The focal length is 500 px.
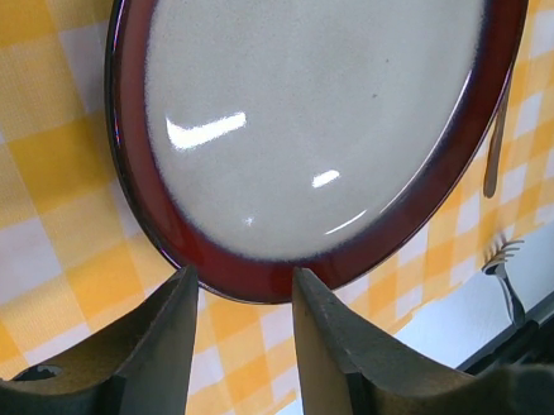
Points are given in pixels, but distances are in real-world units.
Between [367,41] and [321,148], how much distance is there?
0.05m

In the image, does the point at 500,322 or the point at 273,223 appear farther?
the point at 500,322

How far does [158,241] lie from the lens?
0.17 meters

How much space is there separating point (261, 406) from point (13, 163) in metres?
0.20

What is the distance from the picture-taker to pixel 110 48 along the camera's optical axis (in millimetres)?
132

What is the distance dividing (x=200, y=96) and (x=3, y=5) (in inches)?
2.52

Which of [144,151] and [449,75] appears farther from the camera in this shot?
[449,75]

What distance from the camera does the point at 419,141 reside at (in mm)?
253

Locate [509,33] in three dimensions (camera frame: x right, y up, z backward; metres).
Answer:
(0.109, 0.082, -0.241)

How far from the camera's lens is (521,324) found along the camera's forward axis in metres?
0.51

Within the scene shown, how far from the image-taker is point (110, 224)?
0.577 feet

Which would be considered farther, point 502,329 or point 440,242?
point 502,329

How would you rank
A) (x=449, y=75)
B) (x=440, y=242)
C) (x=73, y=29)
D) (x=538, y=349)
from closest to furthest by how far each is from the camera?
(x=73, y=29), (x=449, y=75), (x=440, y=242), (x=538, y=349)

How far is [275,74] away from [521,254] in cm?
32.9

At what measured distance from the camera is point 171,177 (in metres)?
0.18

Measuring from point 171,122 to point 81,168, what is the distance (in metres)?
0.03

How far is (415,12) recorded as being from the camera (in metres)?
0.21

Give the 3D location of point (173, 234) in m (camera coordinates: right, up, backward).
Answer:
(-0.038, -0.010, -0.179)

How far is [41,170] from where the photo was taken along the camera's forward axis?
0.15 m

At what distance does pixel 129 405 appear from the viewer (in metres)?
0.07

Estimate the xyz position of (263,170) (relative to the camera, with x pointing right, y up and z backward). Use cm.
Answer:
(-0.6, 1.5, -20.1)

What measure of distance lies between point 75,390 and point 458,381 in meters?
0.05

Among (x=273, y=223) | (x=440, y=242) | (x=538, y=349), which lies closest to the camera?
(x=273, y=223)
